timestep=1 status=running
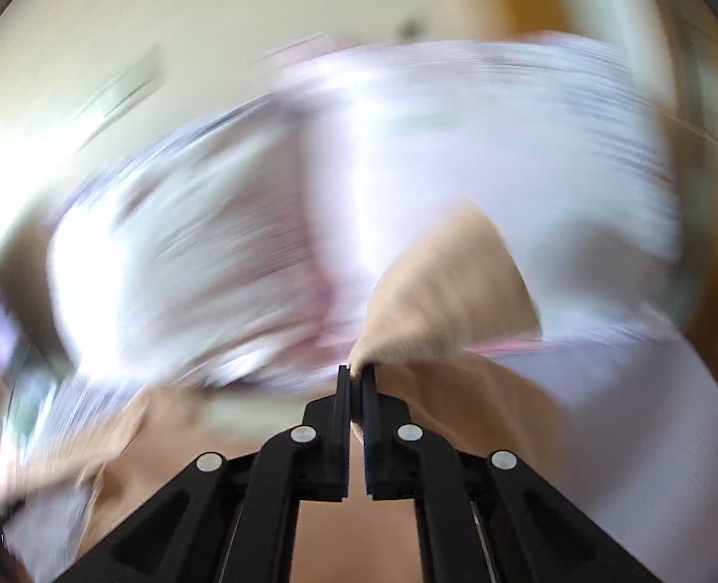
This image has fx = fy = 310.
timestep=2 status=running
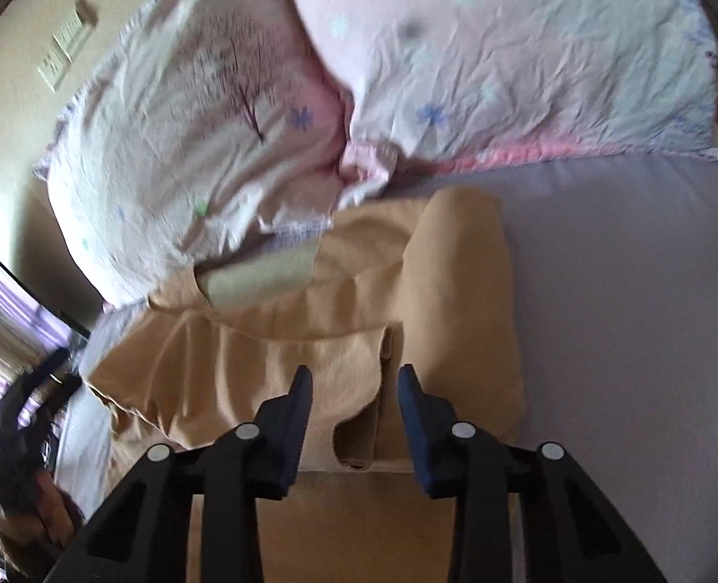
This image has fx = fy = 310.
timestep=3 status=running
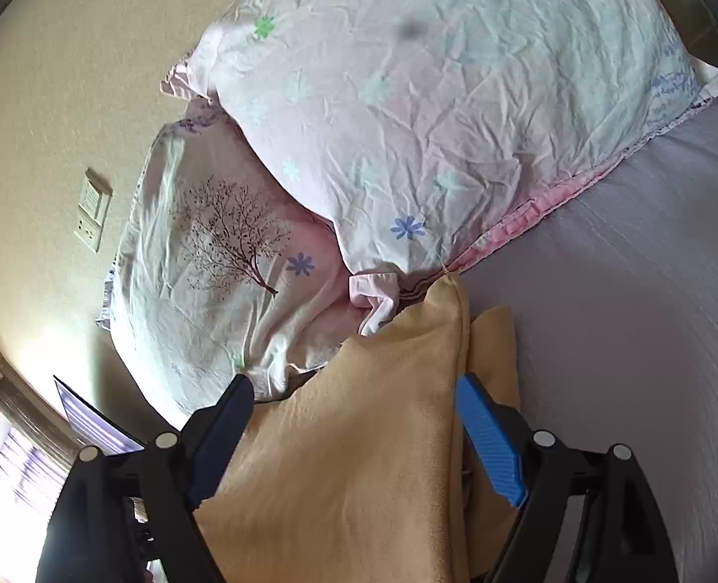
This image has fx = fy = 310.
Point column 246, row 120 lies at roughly 23.1 cm from the camera.
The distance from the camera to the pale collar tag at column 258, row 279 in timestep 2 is 28.4 cm.
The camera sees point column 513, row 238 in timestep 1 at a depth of 25.3 cm.
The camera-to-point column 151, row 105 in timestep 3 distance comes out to 31.3 cm.
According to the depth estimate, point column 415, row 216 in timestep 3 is 21.8 cm from the camera.
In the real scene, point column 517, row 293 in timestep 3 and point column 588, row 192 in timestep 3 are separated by 11.2 cm, point to point.
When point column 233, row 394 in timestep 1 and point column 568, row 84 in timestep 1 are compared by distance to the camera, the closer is point column 568, row 84 in timestep 1.
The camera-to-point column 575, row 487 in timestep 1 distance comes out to 16.8 cm.
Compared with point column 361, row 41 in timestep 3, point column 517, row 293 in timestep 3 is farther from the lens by 5.2 cm.
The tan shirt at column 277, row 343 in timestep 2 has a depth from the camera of 22.0 cm.
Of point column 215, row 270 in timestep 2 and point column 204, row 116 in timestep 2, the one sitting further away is point column 215, row 270 in timestep 2.
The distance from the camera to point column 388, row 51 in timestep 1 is 23.8 cm.
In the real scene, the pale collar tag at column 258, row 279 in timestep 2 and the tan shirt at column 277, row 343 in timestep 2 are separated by 9.0 cm, point to point.
